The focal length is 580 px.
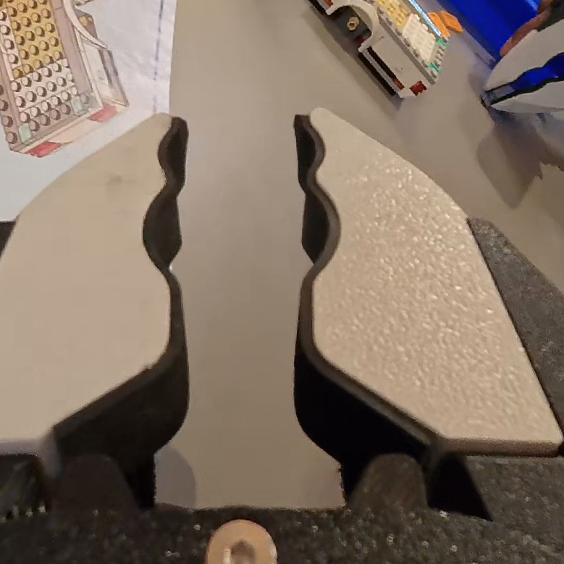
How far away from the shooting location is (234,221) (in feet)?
0.68

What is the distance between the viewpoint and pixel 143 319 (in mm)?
78

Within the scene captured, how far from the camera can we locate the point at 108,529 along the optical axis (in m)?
0.06

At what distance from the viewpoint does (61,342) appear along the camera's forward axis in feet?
0.25

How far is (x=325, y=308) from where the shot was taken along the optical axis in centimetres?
8.1

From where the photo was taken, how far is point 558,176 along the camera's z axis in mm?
499

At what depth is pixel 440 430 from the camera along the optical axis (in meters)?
0.07
